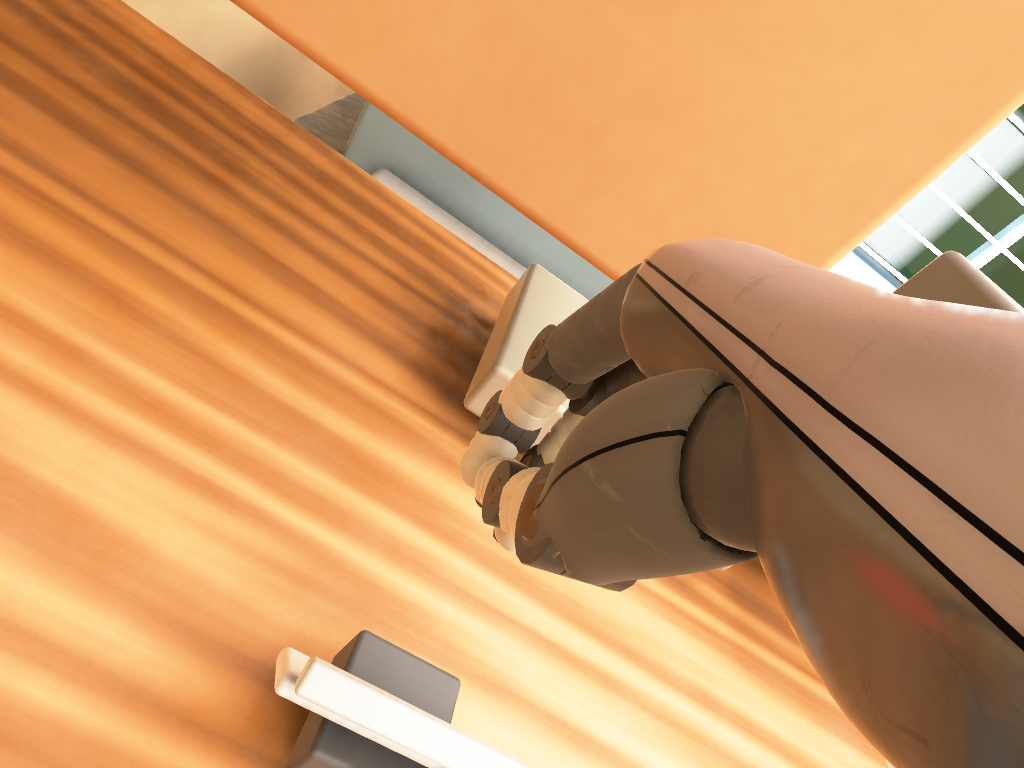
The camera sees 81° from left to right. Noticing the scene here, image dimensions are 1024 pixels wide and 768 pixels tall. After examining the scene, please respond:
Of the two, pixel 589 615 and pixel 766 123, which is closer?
pixel 766 123

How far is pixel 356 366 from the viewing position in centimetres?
45.2

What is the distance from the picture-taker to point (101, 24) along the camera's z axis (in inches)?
21.58

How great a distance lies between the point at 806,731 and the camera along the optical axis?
47.5 cm

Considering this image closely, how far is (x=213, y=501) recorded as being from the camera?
1.065 ft

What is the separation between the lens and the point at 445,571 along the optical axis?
38.0 centimetres

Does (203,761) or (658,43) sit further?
(203,761)

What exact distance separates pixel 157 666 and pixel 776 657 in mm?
470

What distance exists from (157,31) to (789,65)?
636mm

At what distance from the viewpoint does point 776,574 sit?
0.064 meters

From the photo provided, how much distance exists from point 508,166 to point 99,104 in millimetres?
420

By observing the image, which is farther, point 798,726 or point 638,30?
point 798,726

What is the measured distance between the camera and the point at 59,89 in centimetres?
46.2

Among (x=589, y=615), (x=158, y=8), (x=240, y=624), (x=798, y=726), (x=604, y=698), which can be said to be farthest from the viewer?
(x=158, y=8)

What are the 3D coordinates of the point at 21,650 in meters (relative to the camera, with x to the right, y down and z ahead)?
(-0.198, 0.108, 0.242)

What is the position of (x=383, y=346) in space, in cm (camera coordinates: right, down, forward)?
(-10.4, -3.0, 48.4)

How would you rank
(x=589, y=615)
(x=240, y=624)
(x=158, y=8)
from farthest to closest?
(x=158, y=8) > (x=589, y=615) > (x=240, y=624)

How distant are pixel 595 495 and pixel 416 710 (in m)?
0.169

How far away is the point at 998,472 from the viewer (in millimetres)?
47

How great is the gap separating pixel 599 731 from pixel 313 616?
0.625 feet

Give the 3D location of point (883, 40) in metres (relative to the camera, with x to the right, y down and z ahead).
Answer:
(0.125, -0.116, 0.202)

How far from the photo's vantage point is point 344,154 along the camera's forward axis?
101.8cm

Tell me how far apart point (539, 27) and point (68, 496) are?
0.296 metres
